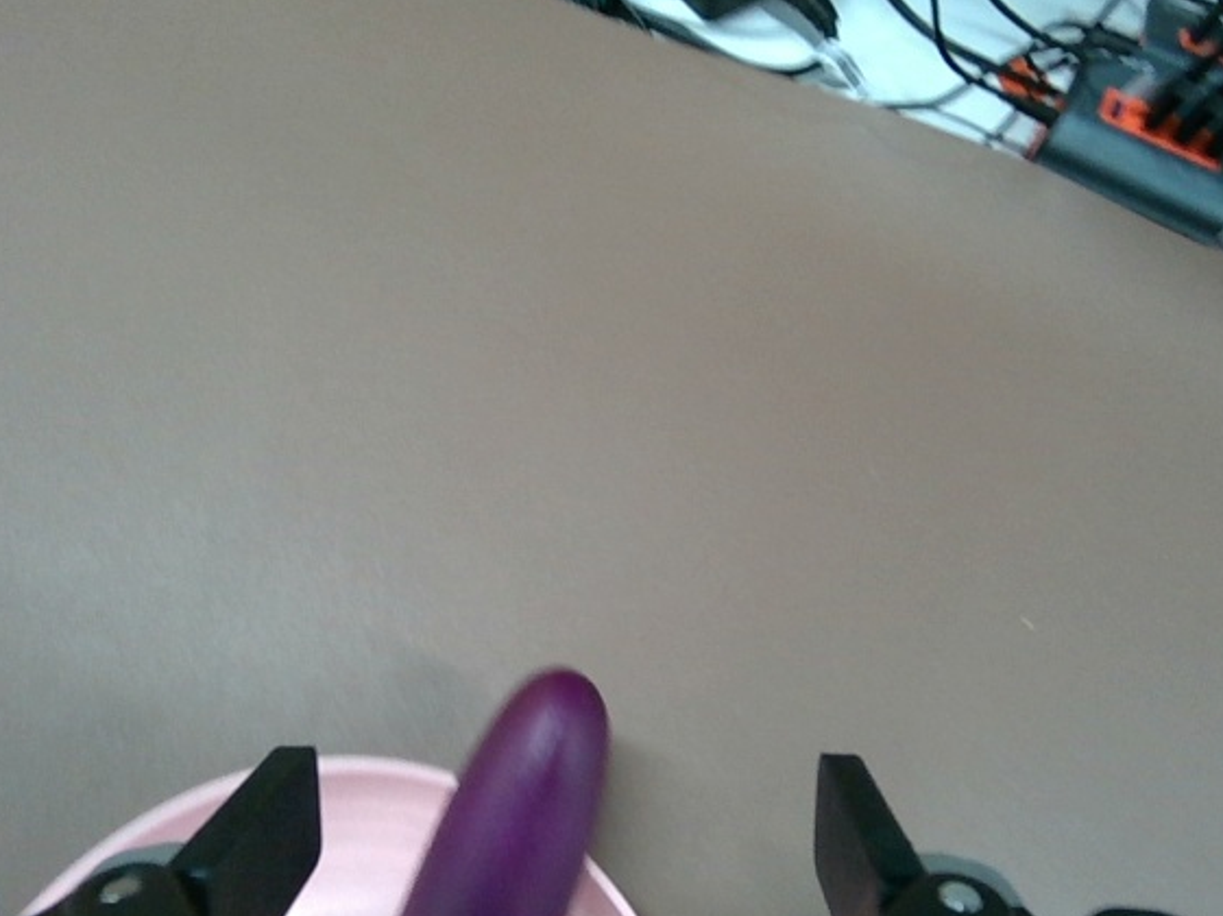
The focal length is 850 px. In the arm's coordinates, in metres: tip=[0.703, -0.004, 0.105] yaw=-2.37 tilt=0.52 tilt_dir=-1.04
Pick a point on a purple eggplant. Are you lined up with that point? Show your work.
Purple eggplant: pixel (500, 871)
Spot straight below the gripper: (555, 812)
Gap right in the picture ≈ -0.014 m
Gap up in the picture ≈ -0.013 m
Picture right, in the arm's axes = (cos(yaw), sin(yaw)) = (cos(-2.37), sin(-2.37)) = (-0.717, -0.697)
Picture up, in the arm's axes = (-sin(yaw), cos(yaw)) = (0.697, -0.717)
Move = gap right * picture right + gap up * picture up = -0.014 * (-0.717, -0.697) + (-0.013) * (0.697, -0.717) = (0.001, 0.019) m
New position = tip + move = (0.703, -0.004) + (0.001, 0.019) = (0.704, 0.015) m
Length of the move = sqrt(0.001^2 + 0.019^2) = 0.019 m
Lined up (within 0.02 m)? 0.019 < 0.02, so yes
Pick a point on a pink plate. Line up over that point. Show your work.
Pink plate: pixel (380, 805)
Spot straight below the gripper: (555, 812)
Gap right in the picture ≈ -0.049 m
Gap up in the picture ≈ 0.004 m
Picture right, in the arm's axes = (cos(yaw), sin(yaw)) = (cos(-2.37), sin(-2.37)) = (-0.717, -0.697)
Picture up, in the arm's axes = (-sin(yaw), cos(yaw)) = (0.697, -0.717)
Move = gap right * picture right + gap up * picture up = -0.049 * (-0.717, -0.697) + 0.004 * (0.697, -0.717) = (0.038, 0.031) m
New position = tip + move = (0.703, -0.004) + (0.038, 0.031) = (0.741, 0.027) m
Length of the move = sqrt(0.038^2 + 0.031^2) = 0.049 m
Lined up before moving (within 0.02 m)? 0.049 >= 0.02, so no
